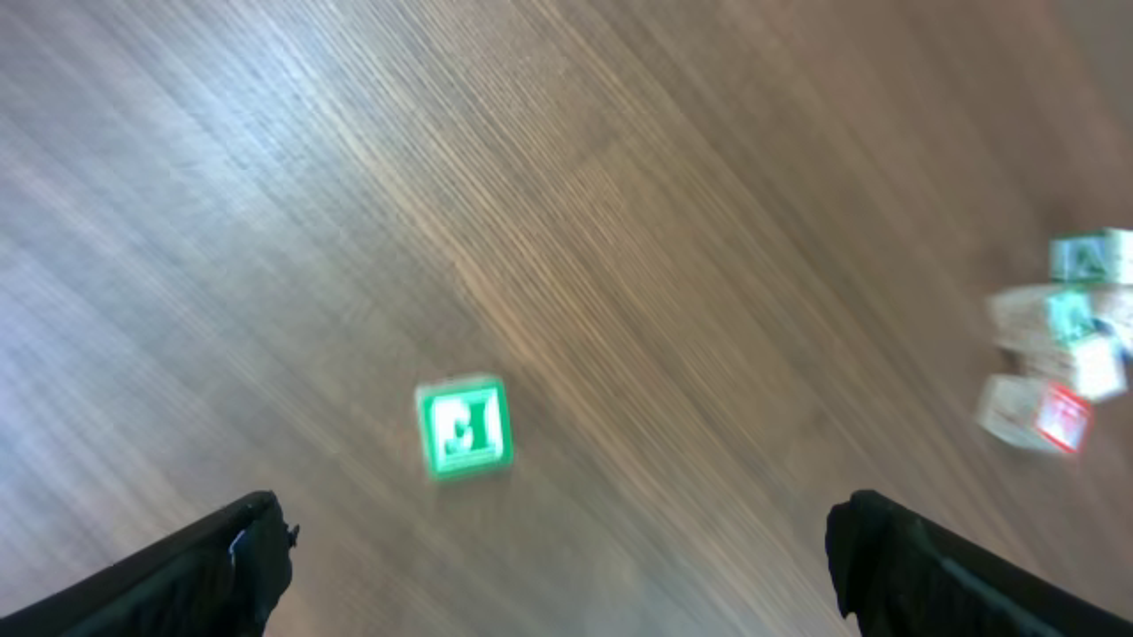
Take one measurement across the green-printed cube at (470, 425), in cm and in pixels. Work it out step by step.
Real size ≈ 3.0 cm
Edges: (421, 434), (508, 419)
Size in the image = √((508 − 421)² + (434 − 419)²) = 88 px
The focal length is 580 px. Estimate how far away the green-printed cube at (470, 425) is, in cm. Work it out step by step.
Depth = focal length × real size ÷ size in the image = 580 × 3.0 ÷ 88 = 19.8 cm
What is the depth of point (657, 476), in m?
0.25
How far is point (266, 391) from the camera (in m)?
0.20
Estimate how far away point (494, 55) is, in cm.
23.3
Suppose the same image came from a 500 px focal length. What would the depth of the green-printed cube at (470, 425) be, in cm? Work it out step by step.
Depth = focal length × real size ÷ size in the image = 500 × 3.0 ÷ 88 = 17.0 cm
